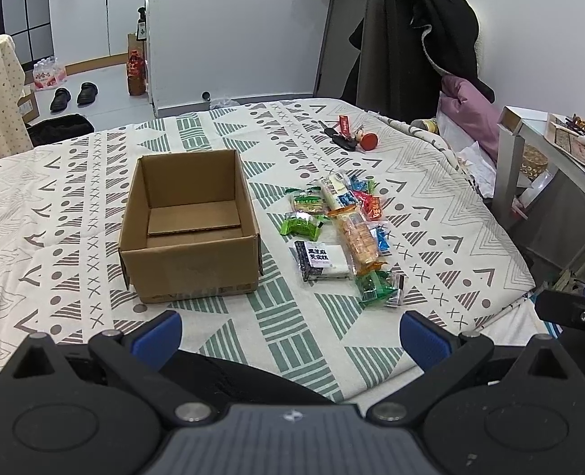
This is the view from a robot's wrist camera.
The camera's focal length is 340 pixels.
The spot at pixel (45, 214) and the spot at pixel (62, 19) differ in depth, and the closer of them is the spot at pixel (45, 214).
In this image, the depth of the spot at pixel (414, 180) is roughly twenty-five inches.
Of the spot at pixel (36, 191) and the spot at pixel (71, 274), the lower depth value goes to the spot at pixel (71, 274).
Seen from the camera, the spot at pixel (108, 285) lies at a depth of sixteen inches.
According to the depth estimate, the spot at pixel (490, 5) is thirty inches from the camera.
